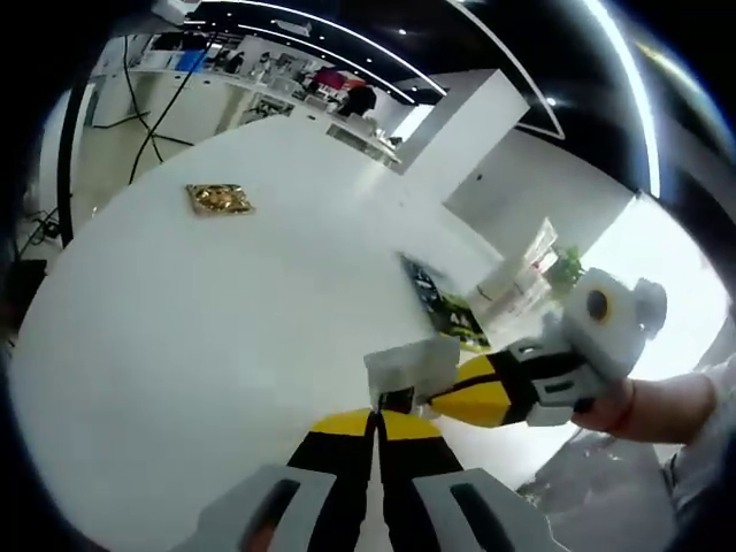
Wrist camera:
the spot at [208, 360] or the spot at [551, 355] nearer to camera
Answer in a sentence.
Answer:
The spot at [208, 360] is nearer.
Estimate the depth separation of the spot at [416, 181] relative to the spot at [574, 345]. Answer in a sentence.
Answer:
I'd say 2443 mm.
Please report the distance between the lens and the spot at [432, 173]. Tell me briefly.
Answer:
2529 mm.
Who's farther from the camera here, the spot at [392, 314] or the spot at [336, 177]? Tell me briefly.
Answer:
the spot at [336, 177]
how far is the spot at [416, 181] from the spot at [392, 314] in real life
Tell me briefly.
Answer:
roughly 2777 mm
